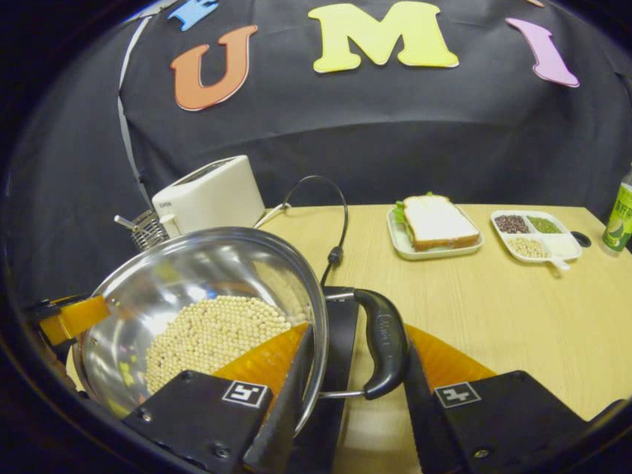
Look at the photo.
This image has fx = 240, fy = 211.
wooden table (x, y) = (542, 320)
